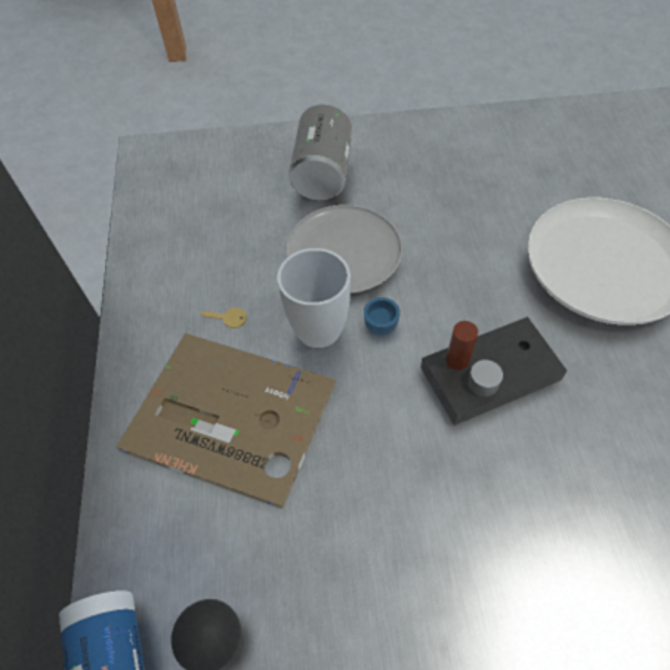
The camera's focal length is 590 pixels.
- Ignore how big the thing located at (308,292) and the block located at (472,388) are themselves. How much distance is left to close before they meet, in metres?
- Roughly 0.093 m.
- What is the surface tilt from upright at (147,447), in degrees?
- Roughly 89°.
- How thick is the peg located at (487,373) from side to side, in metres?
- Roughly 0.032 m.
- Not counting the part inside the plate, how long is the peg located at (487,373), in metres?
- Roughly 0.021 m.
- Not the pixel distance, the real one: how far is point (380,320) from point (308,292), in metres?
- Roughly 0.090 m.
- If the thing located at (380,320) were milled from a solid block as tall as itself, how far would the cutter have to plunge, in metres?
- Roughly 0.015 m.
